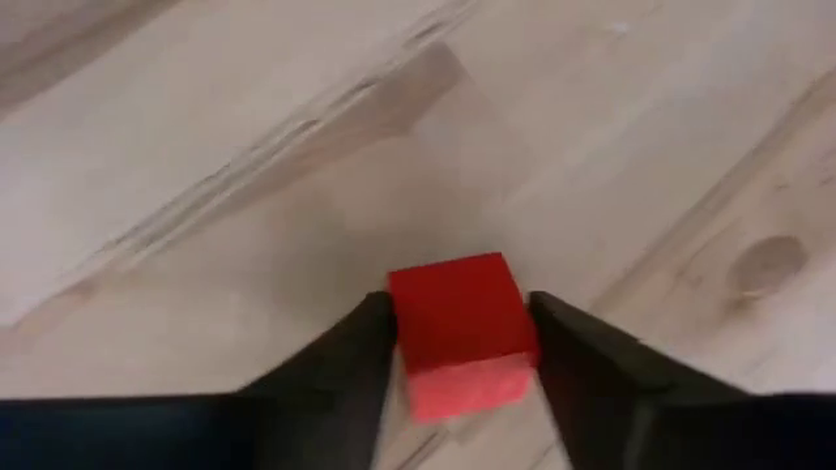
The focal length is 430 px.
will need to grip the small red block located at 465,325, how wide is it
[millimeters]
30 mm
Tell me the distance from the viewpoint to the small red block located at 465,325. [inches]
3.7 in
